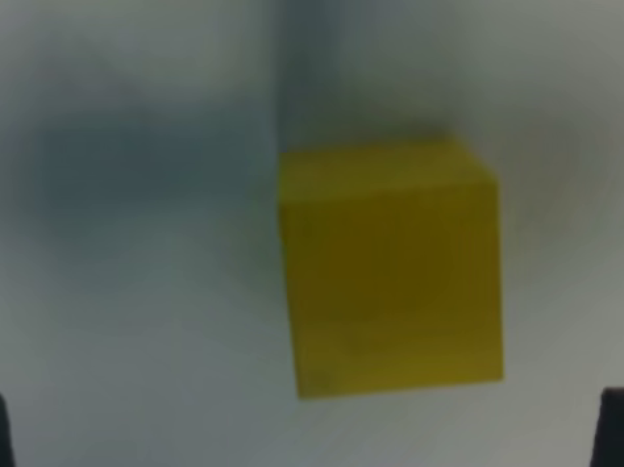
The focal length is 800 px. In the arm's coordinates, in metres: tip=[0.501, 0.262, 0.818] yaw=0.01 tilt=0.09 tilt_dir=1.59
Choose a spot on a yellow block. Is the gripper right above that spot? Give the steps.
Yellow block: pixel (390, 236)
Spot straight below the gripper: (311, 328)
Gap right in the image ≈ 0.015 m
Gap up in the image ≈ 0.019 m
Image right, in the arm's axes = (cos(yaw), sin(yaw)) = (cos(0.01), sin(0.01)) = (1.000, 0.010)
Image up, in the arm's axes = (-sin(yaw), cos(yaw)) = (-0.010, 1.000)
Move = gap right × image right + gap up × image up = 0.015 × (1.000, 0.010) + 0.019 × (-0.010, 1.000) = (0.015, 0.019) m
Target = tip + move = (0.501, 0.262) + (0.015, 0.019) = (0.516, 0.281) m
Distance to move = √(0.015² + 0.019²) = 0.024 m
Lined up (within 0.02 m)? 0.024 ≥ 0.02, so no
